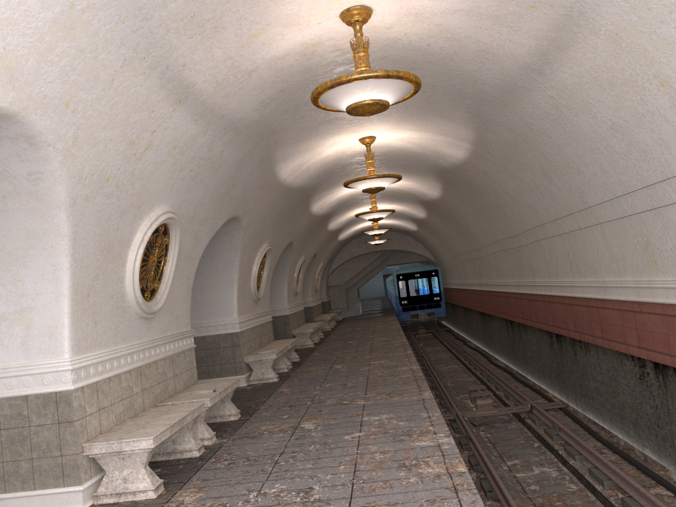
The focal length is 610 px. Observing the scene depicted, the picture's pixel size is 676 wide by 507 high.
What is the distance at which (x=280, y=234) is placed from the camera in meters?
13.7

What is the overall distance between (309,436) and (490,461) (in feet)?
9.25

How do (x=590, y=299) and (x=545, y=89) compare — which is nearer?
(x=545, y=89)

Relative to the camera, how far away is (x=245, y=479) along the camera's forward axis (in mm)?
5312

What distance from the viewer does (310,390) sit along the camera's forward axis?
31.5 ft

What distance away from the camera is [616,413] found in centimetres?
858

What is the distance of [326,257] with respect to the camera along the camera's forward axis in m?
25.6

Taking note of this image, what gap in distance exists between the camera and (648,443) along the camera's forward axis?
7.59 meters

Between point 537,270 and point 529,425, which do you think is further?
point 537,270

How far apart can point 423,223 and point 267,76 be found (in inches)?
631

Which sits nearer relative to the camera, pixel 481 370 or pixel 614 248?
pixel 614 248

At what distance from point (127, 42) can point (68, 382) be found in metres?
2.77

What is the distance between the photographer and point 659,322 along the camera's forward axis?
21.8 feet

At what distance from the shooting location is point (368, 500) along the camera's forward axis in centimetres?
442

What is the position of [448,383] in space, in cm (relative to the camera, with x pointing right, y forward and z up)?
(275, 1530, -324)

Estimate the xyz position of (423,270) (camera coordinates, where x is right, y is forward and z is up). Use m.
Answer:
(3.85, 27.63, -0.75)

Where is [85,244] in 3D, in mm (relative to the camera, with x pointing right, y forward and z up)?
(-2165, 5263, 77)

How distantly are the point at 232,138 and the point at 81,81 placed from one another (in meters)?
3.11

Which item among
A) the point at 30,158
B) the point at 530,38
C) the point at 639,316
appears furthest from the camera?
the point at 639,316

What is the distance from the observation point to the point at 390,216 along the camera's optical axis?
23.0 metres

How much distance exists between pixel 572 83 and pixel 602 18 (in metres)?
1.26

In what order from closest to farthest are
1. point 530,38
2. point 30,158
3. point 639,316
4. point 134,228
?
point 30,158, point 530,38, point 134,228, point 639,316

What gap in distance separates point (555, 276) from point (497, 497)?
4.54m
